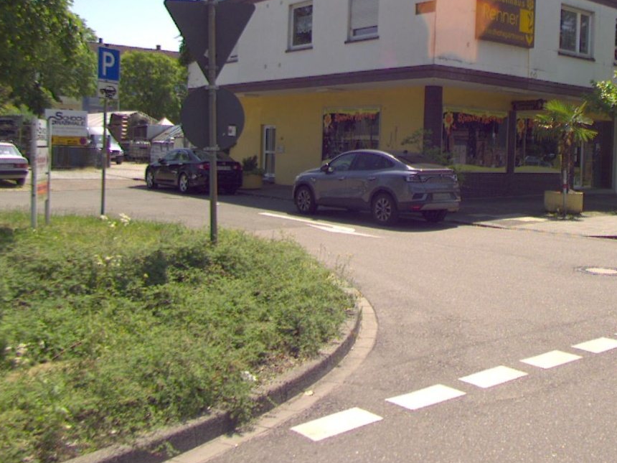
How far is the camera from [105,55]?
13556 mm

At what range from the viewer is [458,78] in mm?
18881

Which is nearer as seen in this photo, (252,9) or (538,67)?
(252,9)

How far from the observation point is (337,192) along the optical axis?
638 inches

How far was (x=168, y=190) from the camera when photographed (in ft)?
78.8

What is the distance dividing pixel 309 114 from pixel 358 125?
2.40 m

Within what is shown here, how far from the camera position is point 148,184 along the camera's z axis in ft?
82.8

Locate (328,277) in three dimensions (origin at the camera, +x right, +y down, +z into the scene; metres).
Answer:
(0.23, 0.49, 8.01)

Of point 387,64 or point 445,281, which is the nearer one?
point 445,281

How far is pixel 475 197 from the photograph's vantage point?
2171 centimetres

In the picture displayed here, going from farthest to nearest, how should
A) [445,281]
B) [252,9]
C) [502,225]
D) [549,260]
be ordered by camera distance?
[502,225] > [549,260] > [445,281] > [252,9]

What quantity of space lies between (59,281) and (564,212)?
46.2 feet

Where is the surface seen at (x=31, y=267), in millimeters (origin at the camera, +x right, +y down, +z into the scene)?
(-2049, 246, 5540)

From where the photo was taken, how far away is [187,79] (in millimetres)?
28824

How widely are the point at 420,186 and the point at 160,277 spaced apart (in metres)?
9.50

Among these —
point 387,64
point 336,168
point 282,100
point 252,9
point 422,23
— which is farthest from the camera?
point 282,100

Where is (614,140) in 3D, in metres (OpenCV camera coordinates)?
(11.74, -3.34, 26.29)

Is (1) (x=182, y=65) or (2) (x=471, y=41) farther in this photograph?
(1) (x=182, y=65)

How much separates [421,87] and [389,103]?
1.40 m

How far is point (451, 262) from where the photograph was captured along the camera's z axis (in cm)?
1015

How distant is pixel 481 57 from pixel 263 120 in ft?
37.6

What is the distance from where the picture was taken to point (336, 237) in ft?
42.0

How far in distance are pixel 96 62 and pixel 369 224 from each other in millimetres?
6215
